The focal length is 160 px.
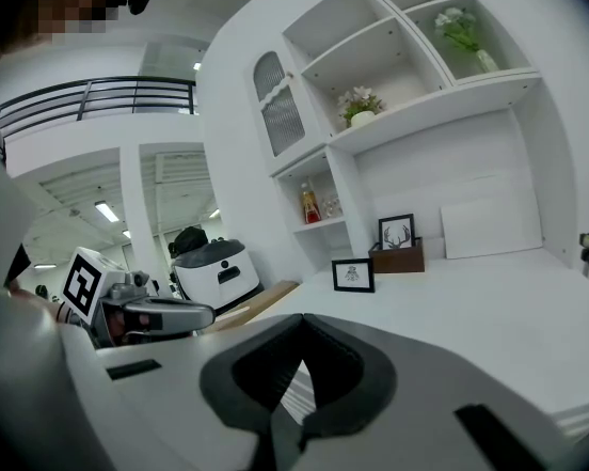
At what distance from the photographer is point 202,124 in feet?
5.579

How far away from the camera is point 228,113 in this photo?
47.63 inches

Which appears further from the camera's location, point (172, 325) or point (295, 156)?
point (295, 156)

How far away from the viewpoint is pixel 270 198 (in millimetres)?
1065

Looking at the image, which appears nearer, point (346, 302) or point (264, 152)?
point (346, 302)

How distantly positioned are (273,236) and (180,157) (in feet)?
7.297

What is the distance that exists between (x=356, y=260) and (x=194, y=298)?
1.012 metres

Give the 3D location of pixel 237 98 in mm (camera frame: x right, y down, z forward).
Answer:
(-493, -1135, 1084)

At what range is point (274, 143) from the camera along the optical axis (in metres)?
0.620

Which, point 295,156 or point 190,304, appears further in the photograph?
point 295,156

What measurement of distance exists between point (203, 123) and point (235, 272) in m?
1.915

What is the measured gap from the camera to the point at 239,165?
1247mm

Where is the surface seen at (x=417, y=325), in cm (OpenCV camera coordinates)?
(25.8, 19.1, 25.9)

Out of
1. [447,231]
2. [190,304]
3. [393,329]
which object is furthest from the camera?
[447,231]

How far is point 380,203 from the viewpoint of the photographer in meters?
0.640

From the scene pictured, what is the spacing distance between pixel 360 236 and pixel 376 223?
18.2 centimetres

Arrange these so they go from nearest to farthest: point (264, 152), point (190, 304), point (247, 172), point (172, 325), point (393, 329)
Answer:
point (172, 325)
point (190, 304)
point (393, 329)
point (264, 152)
point (247, 172)

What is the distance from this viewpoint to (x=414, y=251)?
465mm

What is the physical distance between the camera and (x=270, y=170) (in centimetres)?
66.8

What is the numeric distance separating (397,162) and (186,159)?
9.418ft

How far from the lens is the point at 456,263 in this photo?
40.9 centimetres

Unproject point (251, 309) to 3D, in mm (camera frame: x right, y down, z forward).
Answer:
(-228, 380, 785)

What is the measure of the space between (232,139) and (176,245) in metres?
0.985
